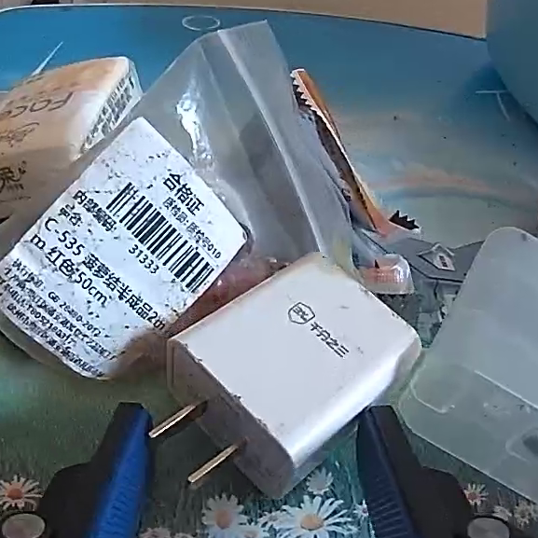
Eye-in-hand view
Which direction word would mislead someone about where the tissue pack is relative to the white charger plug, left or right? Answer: right
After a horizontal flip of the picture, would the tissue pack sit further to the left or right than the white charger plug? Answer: right
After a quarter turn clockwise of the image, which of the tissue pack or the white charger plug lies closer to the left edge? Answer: the white charger plug
